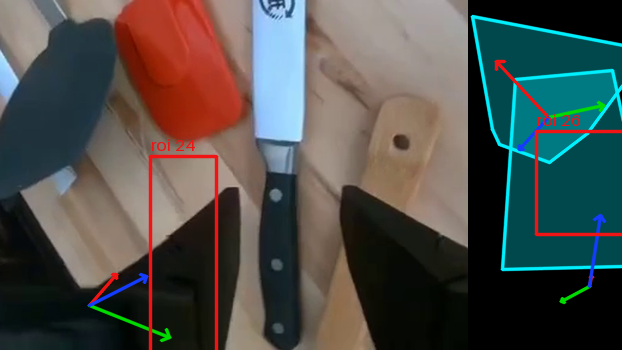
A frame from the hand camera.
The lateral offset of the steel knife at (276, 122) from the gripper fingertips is 2 mm to the left.
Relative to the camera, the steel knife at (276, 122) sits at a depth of 195 mm.
